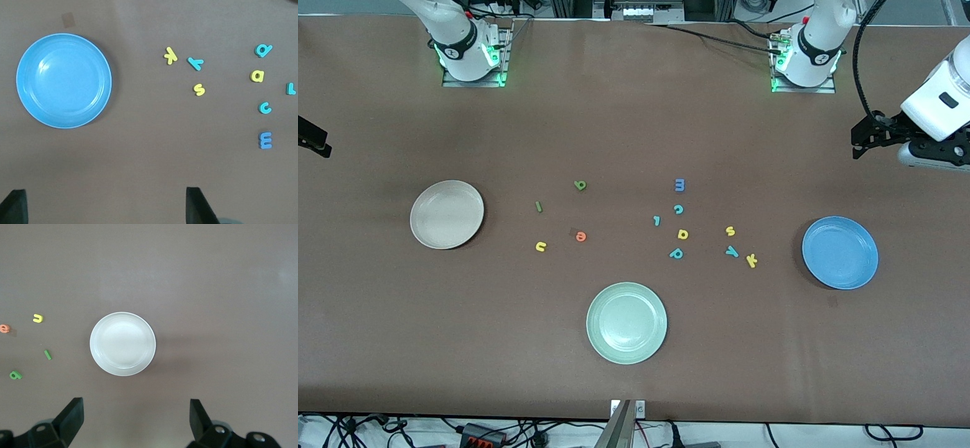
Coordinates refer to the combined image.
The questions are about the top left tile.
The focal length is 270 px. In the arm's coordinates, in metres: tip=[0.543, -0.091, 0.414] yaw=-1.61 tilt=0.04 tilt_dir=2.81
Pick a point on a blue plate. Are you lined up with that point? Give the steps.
Blue plate: pixel (63, 91)
Spot straight below the gripper: (122, 95)
Offset right in the picture ≈ -0.127 m
Offset up in the picture ≈ 0.012 m
Picture right, in the arm's axes = (cos(yaw), sin(yaw)) = (cos(-1.61), sin(-1.61)) = (-0.039, -0.999)
Picture up, in the arm's axes = (-sin(yaw), cos(yaw)) = (0.999, -0.039)
Move = offset right × picture right + offset up × picture up = -0.127 × (-0.039, -0.999) + 0.012 × (0.999, -0.039) = (0.017, 0.126) m
New position = tip + move = (0.543, -0.091) + (0.017, 0.126) = (0.560, 0.035) m
Length of the move = √(0.017² + 0.126²) = 0.127 m
Lined up (within 0.02 m)? 0.127 ≥ 0.02, so no
